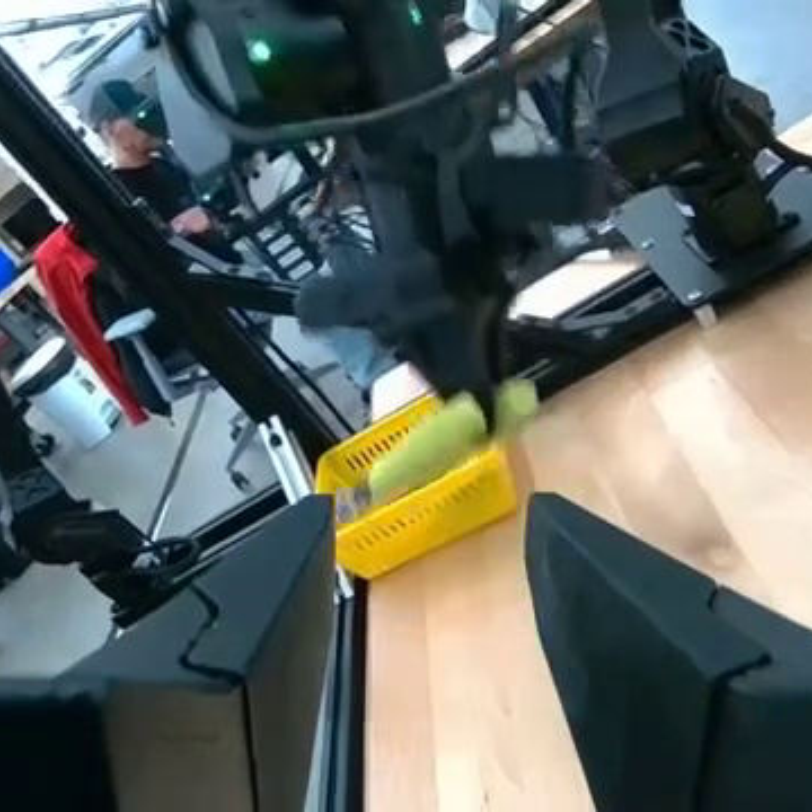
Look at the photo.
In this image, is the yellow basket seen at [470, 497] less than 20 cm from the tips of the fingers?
No

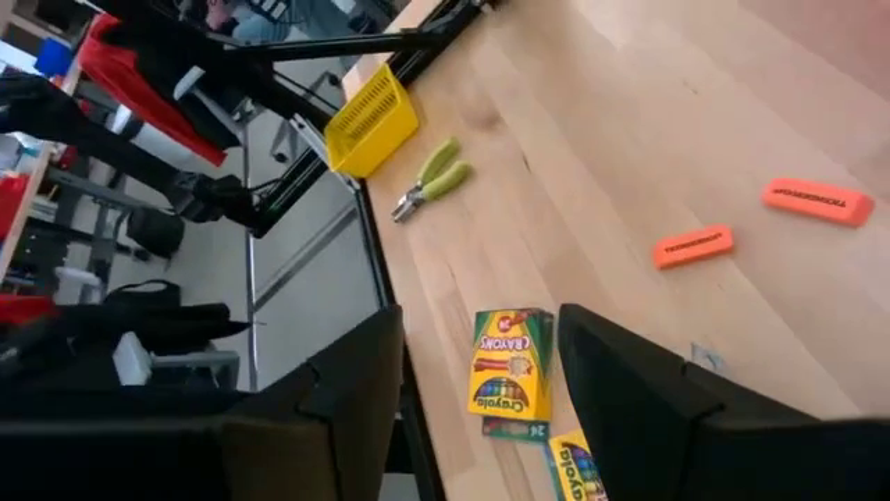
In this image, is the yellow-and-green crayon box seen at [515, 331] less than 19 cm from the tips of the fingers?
No

